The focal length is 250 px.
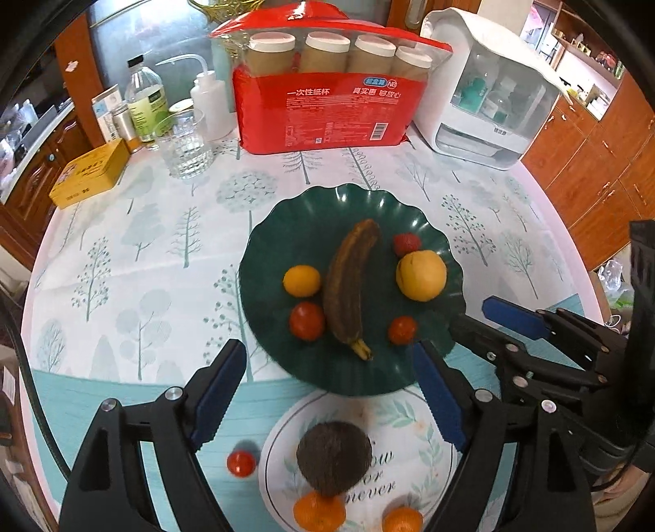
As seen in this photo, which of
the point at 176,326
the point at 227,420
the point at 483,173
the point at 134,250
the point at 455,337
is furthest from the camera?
the point at 483,173

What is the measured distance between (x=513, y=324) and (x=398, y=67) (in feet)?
1.13

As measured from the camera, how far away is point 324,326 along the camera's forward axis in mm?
224

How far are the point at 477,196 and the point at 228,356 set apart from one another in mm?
448

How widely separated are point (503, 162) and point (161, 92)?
697mm

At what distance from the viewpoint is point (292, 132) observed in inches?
12.58

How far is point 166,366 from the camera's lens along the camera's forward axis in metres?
0.21

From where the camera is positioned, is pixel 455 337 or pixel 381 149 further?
pixel 381 149

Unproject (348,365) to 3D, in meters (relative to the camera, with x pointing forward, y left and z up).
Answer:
(0.224, -0.021, -0.082)

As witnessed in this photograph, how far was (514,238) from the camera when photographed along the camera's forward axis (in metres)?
0.34

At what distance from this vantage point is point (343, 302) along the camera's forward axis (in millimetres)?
220

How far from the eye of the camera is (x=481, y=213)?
0.35 meters

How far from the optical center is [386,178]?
35.6 cm

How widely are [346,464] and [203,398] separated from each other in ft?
0.45

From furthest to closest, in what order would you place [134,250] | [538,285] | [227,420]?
1. [538,285]
2. [134,250]
3. [227,420]

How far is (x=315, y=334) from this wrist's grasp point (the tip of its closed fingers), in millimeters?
91

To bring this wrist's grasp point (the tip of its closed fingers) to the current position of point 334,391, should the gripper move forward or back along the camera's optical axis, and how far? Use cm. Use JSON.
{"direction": "forward", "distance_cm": 6.8}

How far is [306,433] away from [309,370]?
57mm

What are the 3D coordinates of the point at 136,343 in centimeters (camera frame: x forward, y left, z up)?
(21.3, 20.9, -7.3)

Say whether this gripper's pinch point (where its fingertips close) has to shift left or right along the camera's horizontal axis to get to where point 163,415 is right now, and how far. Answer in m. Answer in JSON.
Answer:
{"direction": "left", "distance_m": 0.052}

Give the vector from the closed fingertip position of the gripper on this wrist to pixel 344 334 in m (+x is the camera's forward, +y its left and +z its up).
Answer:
(0.086, -0.016, -0.015)

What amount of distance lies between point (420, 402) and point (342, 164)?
337 mm

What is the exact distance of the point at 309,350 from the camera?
0.741ft

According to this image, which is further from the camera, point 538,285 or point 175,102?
point 175,102

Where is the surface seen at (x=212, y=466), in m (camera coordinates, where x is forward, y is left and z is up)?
(0.172, 0.109, -0.182)

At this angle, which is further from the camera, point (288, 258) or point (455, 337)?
point (288, 258)

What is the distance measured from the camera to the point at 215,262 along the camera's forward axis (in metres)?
0.27
